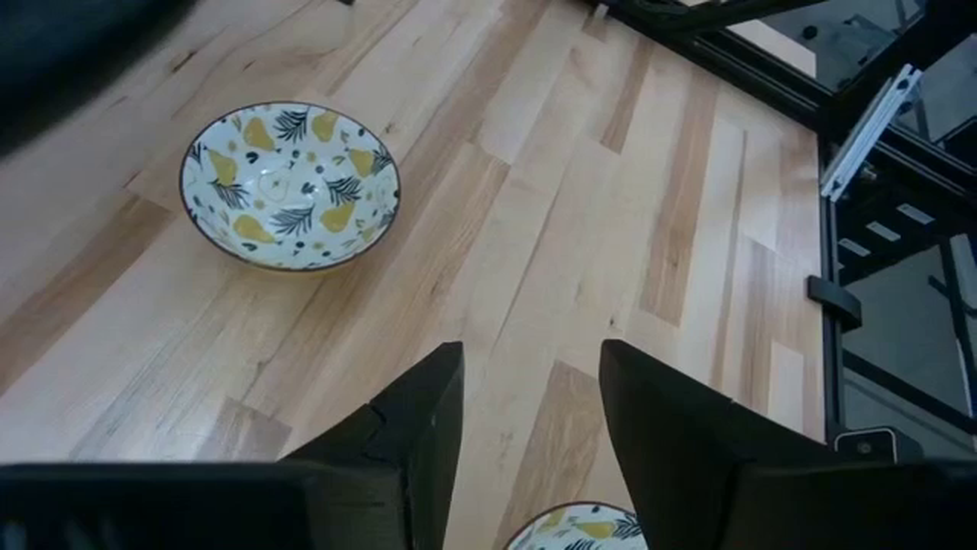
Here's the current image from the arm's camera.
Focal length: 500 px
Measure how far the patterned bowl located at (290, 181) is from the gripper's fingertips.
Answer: Around 28.1cm.
